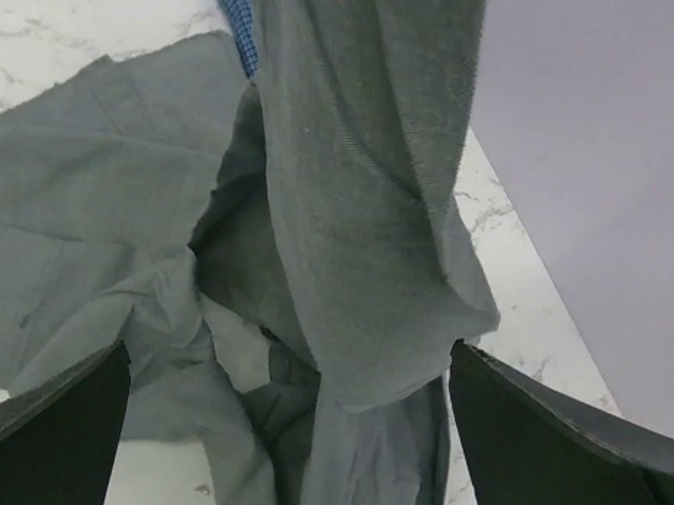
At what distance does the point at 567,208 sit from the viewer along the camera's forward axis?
1.870ft

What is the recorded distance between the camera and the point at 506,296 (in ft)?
1.847

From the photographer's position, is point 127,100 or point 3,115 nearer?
point 3,115

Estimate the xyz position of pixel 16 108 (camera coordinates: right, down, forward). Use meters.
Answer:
(-0.260, -0.117, 0.447)

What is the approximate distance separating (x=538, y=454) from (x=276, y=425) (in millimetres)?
328

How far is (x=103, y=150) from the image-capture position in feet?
1.508

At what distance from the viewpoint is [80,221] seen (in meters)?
0.425

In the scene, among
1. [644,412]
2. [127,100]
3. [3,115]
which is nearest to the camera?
[3,115]

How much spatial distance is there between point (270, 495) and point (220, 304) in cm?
14.3

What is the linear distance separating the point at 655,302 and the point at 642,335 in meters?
0.034

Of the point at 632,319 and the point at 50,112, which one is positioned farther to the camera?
the point at 632,319

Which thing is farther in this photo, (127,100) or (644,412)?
(644,412)

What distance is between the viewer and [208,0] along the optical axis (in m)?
0.587

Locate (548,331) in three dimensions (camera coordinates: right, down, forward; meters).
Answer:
(0.205, 0.078, 0.564)

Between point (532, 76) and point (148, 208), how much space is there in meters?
0.390

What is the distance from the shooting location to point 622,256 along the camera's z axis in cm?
53.0

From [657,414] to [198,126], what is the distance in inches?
19.22

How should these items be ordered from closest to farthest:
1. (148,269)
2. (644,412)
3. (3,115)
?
(148,269) → (3,115) → (644,412)

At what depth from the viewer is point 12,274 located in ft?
1.265

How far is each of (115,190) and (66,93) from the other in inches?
4.00

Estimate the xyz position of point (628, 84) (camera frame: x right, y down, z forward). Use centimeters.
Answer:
(24.4, -14.0, 50.2)

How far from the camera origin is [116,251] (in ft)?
1.395

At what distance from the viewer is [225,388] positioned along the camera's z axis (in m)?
0.392
